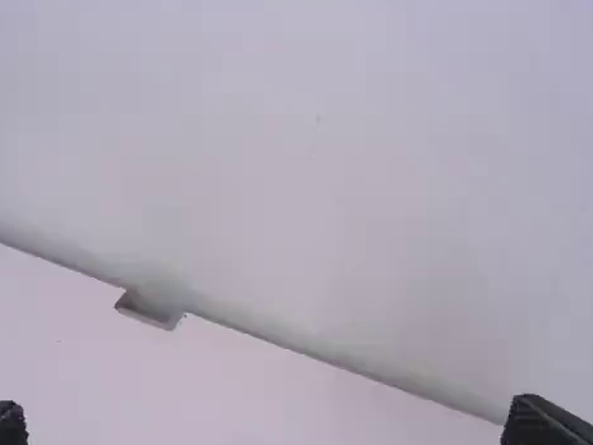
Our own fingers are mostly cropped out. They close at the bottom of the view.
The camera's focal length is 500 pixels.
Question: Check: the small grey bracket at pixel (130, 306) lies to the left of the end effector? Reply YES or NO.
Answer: YES

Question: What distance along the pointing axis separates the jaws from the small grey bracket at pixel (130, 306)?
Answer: About 14.3 in, forward only.

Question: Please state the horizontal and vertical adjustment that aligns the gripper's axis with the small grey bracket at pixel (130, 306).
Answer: It's 5.5 in left and 8.3 in down.

